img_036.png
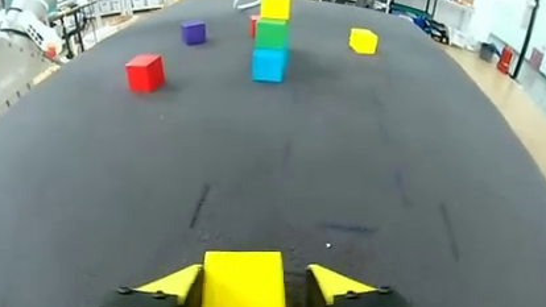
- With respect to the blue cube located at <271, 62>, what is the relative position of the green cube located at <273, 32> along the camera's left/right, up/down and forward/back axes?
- right: 0.003m, then up: 0.033m, then back: 0.006m
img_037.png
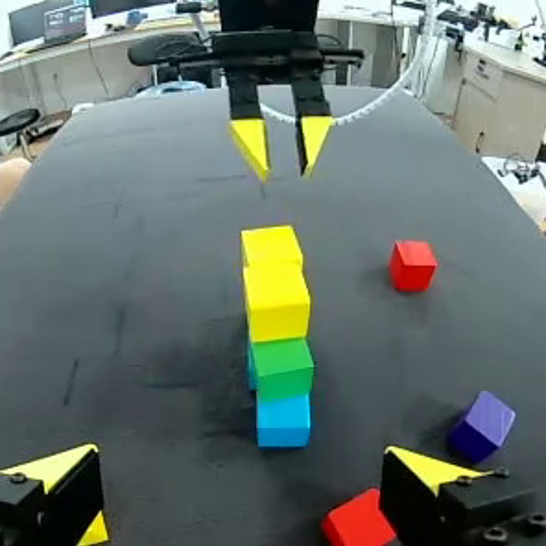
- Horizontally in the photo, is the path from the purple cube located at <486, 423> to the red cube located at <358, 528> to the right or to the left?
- left
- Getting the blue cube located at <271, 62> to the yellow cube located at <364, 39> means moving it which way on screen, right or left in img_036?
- right
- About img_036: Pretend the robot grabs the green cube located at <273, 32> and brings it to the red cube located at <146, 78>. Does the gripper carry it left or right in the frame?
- left
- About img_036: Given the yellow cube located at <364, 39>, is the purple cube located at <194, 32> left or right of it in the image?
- left
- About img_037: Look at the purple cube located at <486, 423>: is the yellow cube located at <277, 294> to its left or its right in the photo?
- left
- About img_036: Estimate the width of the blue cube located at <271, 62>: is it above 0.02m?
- yep
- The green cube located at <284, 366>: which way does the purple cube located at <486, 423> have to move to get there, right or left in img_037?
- left
